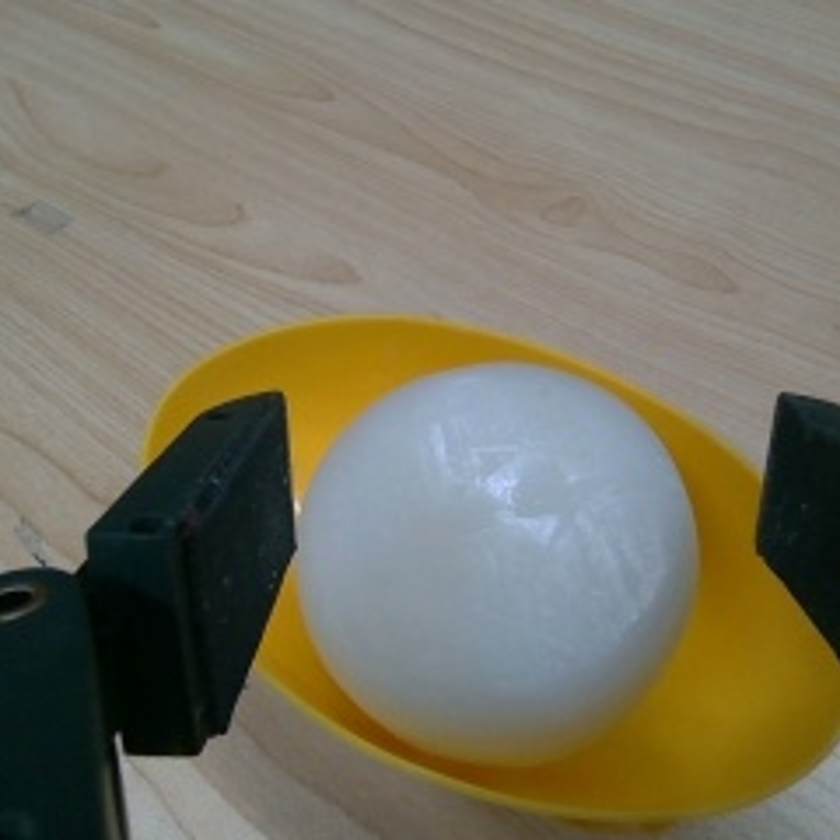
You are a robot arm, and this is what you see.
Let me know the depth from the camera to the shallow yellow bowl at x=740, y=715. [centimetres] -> Around 11.9 centimetres.
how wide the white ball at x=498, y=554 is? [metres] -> Around 0.063 metres.
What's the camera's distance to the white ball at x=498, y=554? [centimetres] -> Around 11.3 centimetres.
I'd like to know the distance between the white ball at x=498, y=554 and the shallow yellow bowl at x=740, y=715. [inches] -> Around 1.8 inches.
